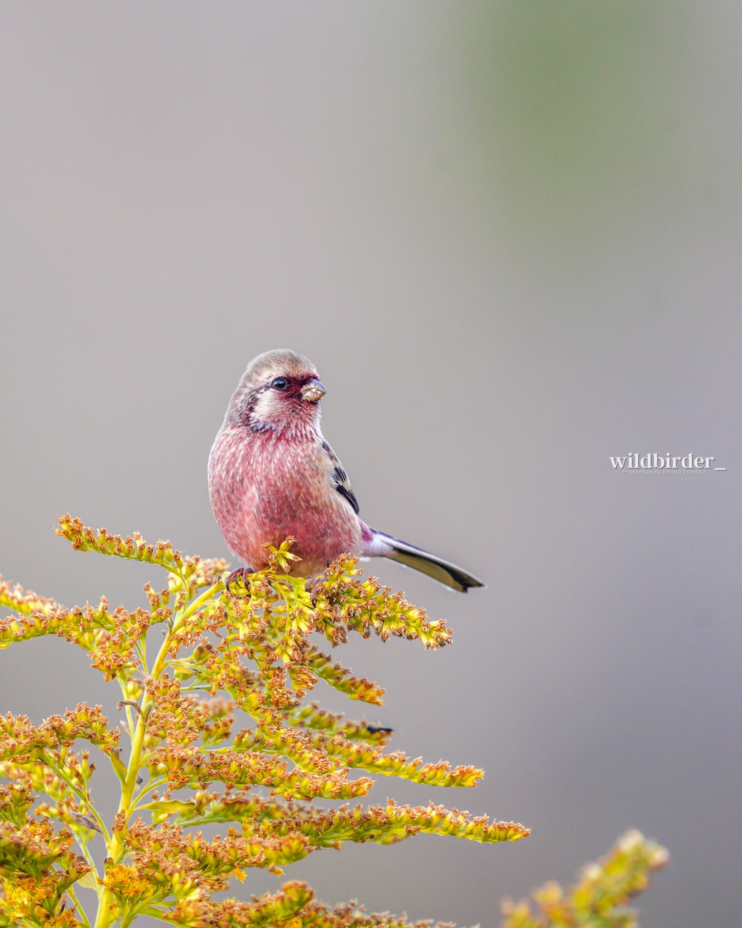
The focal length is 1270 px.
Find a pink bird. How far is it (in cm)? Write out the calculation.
Position in the image: (294, 479)
Edge pixels: (231, 399), (464, 592)
Apparent span = √((464 - 231)² + (592 - 399)²) = 303 px
Physical span ≈ 10.0 cm
Depth = focal length × physical span / apparent span = 1270 × 10.0 / 303 = 41.9 cm
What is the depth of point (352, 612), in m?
0.34
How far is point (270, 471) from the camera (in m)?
0.41
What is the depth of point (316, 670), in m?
0.34
